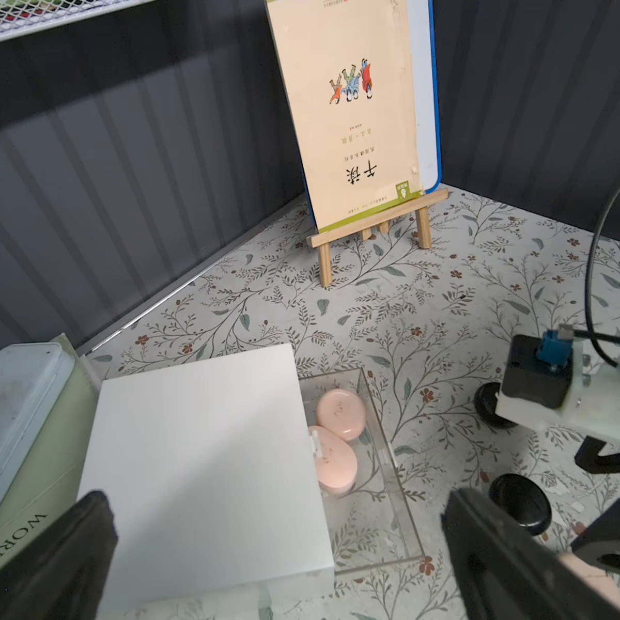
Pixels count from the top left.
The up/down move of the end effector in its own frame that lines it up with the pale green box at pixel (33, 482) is 175 mm down.
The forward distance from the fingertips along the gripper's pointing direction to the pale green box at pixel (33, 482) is 145 mm.
